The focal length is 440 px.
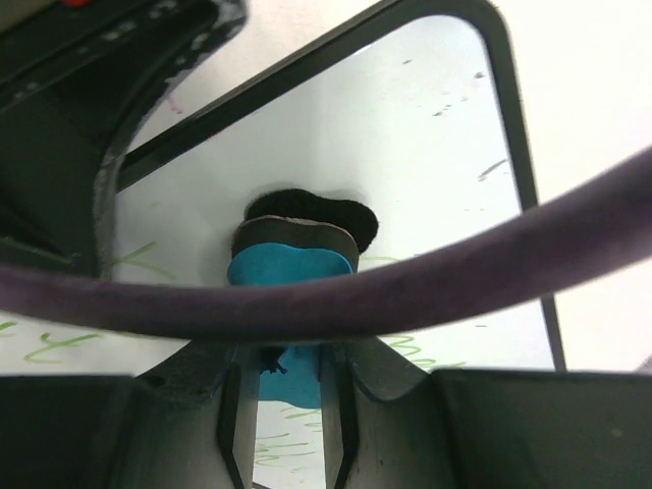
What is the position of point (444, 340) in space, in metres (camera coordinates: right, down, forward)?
(0.052, 0.043, 0.200)

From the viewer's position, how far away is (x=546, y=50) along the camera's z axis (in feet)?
1.094

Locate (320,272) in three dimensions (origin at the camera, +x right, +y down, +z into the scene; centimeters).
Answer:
(-0.2, 0.7, 11.6)

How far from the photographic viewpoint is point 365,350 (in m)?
0.091

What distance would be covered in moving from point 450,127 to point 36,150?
101 mm

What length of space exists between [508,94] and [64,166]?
0.110 m

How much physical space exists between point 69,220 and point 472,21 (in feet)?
0.351

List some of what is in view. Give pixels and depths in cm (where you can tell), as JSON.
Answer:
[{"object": "blue-and-black eraser", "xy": [290, 267], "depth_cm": 11.5}, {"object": "purple cable", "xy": [440, 275]}]

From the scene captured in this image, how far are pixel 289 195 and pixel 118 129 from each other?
0.056 m

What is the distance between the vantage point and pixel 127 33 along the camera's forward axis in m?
0.064

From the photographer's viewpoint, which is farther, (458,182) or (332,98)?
(458,182)

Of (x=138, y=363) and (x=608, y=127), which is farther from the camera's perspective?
(x=608, y=127)

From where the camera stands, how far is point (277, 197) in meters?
0.130

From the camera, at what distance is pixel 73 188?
95 mm

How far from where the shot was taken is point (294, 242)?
11.5cm

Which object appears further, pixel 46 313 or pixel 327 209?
pixel 327 209

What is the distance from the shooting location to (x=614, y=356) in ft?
1.824

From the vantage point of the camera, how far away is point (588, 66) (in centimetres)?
36.4
